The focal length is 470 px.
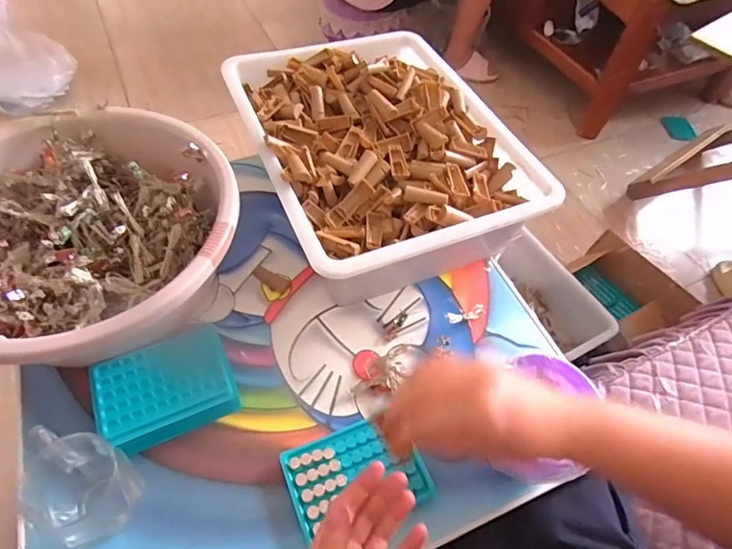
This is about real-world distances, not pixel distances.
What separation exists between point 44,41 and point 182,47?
1.526 feet

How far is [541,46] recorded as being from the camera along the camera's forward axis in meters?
1.746

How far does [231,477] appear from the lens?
1.537ft

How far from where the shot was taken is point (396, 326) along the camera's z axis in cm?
57.3

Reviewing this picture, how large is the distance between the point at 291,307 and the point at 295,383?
97 mm

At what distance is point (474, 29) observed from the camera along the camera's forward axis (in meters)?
1.671

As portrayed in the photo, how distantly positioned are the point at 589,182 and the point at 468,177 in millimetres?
1157

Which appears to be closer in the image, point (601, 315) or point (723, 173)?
point (601, 315)

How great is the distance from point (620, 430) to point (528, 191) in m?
0.356

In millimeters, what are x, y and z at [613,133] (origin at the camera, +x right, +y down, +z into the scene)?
(877, -501, 1662)

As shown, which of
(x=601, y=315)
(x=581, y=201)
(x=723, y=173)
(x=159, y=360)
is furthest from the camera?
(x=581, y=201)

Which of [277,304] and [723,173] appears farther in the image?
[723,173]

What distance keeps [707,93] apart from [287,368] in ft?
6.921

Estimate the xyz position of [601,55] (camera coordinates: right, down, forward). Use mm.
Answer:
(892, -831, 1778)

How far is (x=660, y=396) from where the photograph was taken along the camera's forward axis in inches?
25.04

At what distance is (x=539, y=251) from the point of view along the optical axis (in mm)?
1019

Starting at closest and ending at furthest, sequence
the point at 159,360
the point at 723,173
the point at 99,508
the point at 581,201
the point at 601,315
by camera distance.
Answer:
1. the point at 99,508
2. the point at 159,360
3. the point at 601,315
4. the point at 723,173
5. the point at 581,201

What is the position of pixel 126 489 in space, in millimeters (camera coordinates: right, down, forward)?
(-221, 197, 431)

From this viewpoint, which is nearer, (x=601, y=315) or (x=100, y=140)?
(x=100, y=140)

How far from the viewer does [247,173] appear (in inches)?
27.22

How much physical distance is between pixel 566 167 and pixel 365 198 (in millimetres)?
1298

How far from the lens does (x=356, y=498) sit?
1.178 ft

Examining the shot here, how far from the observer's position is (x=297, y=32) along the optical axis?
1.907 m
